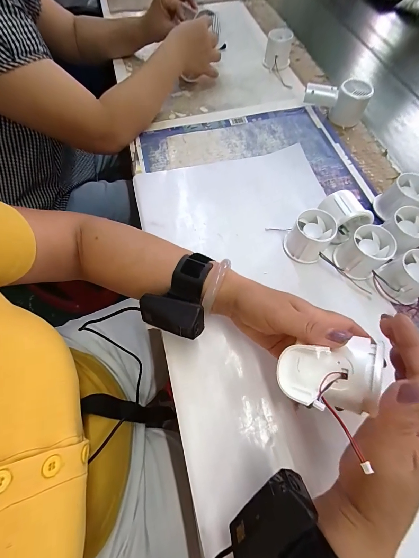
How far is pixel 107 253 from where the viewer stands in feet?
0.96

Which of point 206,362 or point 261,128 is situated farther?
point 261,128

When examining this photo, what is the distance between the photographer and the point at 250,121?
1.604 feet

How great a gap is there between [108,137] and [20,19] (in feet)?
0.50

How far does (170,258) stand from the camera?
0.29 metres

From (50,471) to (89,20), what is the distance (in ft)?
2.51

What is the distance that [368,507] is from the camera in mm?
167

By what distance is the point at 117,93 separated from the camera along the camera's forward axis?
403 mm

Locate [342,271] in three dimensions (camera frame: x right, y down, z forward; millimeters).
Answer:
(179, -10, 348)

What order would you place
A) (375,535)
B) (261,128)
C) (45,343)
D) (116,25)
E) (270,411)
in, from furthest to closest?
(116,25) > (261,128) > (270,411) > (45,343) > (375,535)

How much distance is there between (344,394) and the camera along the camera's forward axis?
0.19 m

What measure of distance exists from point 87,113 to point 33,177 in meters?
0.21

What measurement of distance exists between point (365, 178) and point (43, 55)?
0.51 metres

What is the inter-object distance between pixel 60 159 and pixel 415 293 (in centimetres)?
68.3

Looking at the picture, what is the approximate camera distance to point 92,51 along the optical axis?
0.58 m

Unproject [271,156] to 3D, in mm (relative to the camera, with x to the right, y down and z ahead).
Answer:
(107, -211, 447)

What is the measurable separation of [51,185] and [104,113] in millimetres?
243

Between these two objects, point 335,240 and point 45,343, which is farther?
point 335,240

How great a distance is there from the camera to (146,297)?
27.8cm

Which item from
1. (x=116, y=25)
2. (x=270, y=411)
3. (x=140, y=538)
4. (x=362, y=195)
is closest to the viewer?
(x=270, y=411)

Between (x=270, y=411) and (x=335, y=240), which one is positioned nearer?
(x=270, y=411)

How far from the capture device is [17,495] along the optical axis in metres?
0.17

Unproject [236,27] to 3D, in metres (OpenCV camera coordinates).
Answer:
(0.065, -0.616, 0.631)
